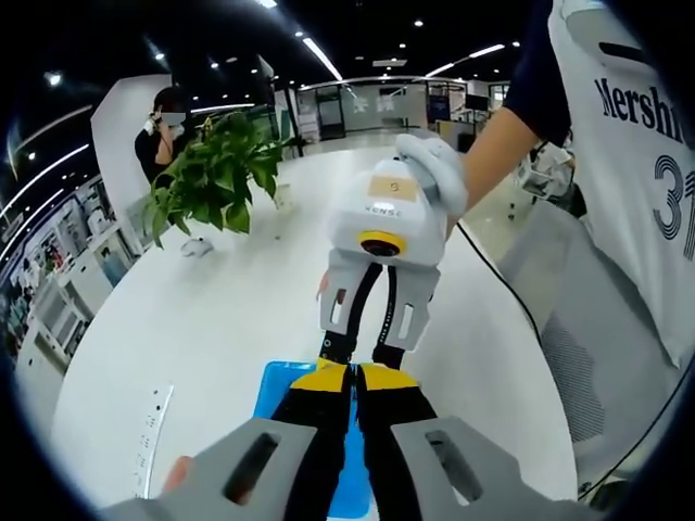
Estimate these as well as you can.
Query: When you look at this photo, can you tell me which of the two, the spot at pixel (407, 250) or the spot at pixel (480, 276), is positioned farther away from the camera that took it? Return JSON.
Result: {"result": "spot at pixel (480, 276)"}
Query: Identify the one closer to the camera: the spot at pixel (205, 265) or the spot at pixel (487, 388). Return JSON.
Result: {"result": "spot at pixel (487, 388)"}
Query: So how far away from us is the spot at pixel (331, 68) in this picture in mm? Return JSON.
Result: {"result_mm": 4153}
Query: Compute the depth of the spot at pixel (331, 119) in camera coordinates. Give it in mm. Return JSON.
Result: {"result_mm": 5423}
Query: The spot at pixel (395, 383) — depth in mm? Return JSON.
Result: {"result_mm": 87}
